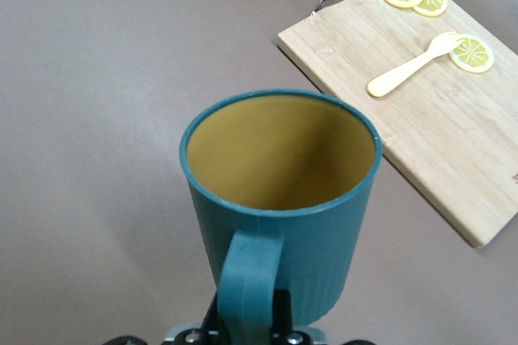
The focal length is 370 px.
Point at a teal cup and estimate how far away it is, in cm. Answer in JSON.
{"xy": [279, 164], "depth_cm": 17.8}
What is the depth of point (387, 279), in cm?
35.5
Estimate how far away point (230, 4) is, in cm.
46.7
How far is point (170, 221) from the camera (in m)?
0.35
